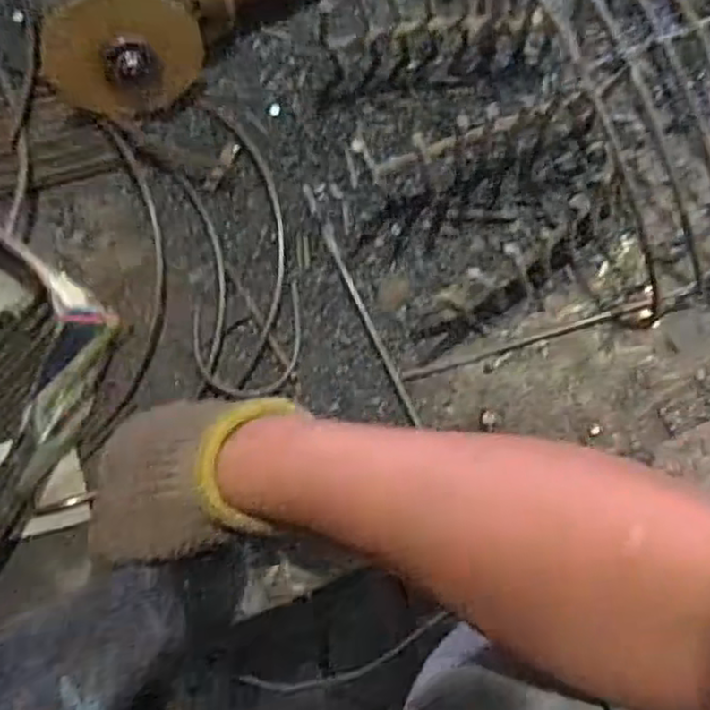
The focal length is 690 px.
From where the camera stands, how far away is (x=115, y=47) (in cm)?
39.3

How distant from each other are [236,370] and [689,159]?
0.32 metres

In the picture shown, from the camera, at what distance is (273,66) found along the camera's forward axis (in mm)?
449

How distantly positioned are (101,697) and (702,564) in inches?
8.11

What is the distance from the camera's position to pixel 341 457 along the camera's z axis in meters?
0.32

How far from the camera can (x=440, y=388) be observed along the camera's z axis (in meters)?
0.42

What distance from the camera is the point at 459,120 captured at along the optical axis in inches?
16.86

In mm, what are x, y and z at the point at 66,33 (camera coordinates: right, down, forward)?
(-148, -171, 379)

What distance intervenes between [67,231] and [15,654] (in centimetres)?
28.9

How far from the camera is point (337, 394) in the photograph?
43.0 cm

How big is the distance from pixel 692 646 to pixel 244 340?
0.961 feet

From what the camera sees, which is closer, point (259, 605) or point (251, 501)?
point (251, 501)

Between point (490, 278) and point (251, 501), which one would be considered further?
point (490, 278)

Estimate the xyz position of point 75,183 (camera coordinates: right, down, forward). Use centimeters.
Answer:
(-16.8, -10.9, 45.5)

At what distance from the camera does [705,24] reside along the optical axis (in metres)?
0.30

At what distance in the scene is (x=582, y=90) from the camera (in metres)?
0.41

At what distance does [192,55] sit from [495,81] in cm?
18.6

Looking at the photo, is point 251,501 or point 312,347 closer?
point 251,501

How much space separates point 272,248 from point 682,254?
256 millimetres

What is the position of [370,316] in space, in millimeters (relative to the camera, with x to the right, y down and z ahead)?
(12, -25, 428)

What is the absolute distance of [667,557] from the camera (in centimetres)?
23.7
